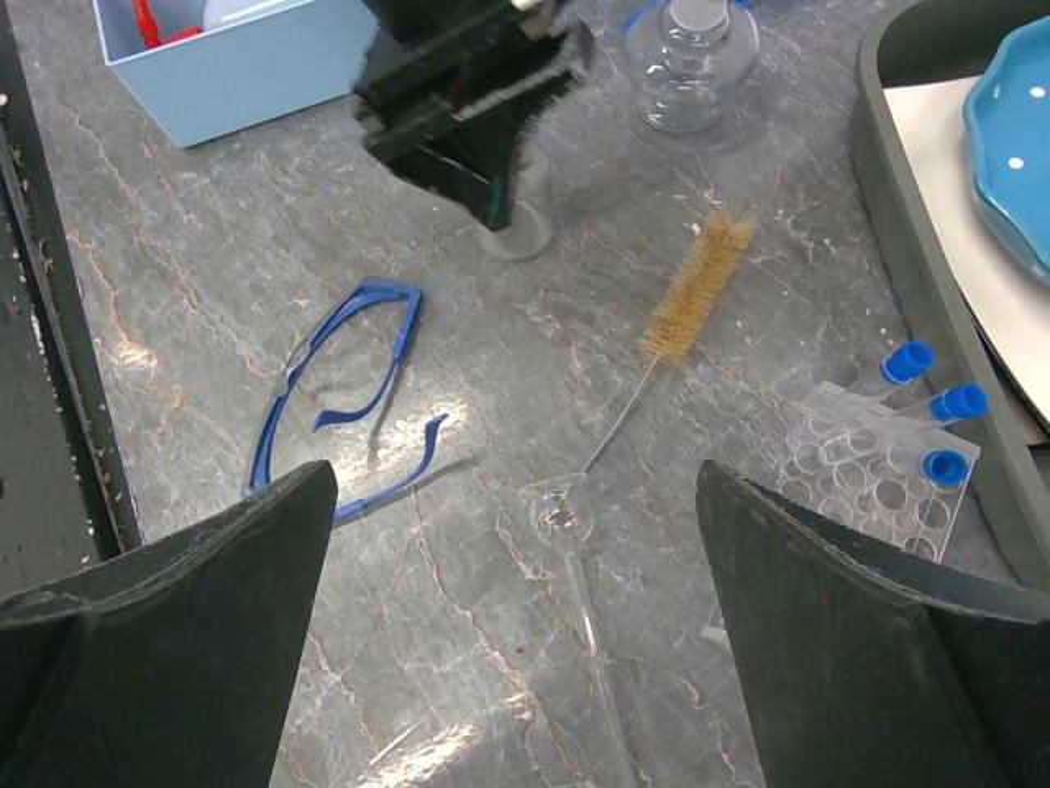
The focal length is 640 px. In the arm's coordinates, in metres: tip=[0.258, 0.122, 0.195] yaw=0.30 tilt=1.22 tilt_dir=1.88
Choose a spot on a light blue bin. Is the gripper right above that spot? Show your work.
Light blue bin: pixel (223, 81)
Where the gripper would land: (531, 564)
Gap right in the image ≈ -0.177 m
Gap up in the image ≈ 0.276 m
Image right, in the arm's axes = (cos(yaw), sin(yaw)) = (cos(0.30), sin(0.30)) = (0.955, 0.296)
Image up, in the arm's axes = (-sin(yaw), cos(yaw)) = (-0.296, 0.955)
Move = gap right × image right + gap up × image up = -0.177 × (0.955, 0.296) + 0.276 × (-0.296, 0.955) = (-0.251, 0.211) m
Target = tip + move = (0.258, 0.122) + (-0.251, 0.211) = (0.007, 0.333) m
Length of the move = √((-0.251)² + 0.211²) = 0.328 m
Lined up (within 0.02 m)? 0.328 ≥ 0.02, so no
